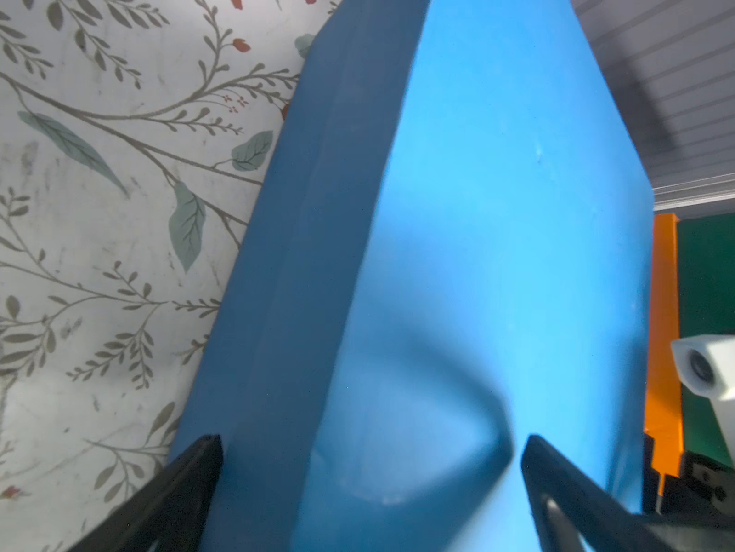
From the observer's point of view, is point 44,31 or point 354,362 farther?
point 44,31

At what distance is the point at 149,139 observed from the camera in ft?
0.474

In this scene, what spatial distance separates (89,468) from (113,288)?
0.230 ft

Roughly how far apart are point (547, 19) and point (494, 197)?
0.100 metres

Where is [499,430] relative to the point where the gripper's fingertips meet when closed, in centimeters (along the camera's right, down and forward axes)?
(4.2, -0.3, 0.5)

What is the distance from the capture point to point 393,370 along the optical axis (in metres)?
0.075

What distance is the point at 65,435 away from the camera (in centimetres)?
12.5

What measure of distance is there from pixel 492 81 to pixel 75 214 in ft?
0.555

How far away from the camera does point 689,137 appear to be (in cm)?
52.2

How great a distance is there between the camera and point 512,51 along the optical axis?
114 millimetres

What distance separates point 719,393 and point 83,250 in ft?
1.098

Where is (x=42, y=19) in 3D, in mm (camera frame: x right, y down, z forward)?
(-131, -97, 124)

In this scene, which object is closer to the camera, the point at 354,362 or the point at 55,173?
the point at 354,362

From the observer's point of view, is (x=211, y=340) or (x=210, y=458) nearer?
(x=210, y=458)

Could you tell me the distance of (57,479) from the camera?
123 mm

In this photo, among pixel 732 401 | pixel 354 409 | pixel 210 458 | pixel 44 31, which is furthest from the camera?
pixel 732 401

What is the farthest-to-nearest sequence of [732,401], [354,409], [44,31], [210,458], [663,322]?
[663,322] → [732,401] → [44,31] → [210,458] → [354,409]

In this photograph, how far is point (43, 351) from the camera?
12.2cm

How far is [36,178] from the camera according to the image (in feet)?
0.401

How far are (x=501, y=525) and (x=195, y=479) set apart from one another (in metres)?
0.096

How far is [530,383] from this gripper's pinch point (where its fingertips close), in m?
0.063

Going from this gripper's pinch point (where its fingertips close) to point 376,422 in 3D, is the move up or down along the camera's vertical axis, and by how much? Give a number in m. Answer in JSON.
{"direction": "up", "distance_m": 0.019}

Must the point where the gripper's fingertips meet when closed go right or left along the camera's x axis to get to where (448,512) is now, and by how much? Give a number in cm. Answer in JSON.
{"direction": "right", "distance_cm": 2.2}

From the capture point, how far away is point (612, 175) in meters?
0.183

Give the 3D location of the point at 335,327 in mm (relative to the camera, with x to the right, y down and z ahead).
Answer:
(-7, 11, 70)

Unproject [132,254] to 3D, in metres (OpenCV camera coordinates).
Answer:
(-0.106, -0.009, 0.139)

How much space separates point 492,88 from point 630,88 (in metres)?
0.506
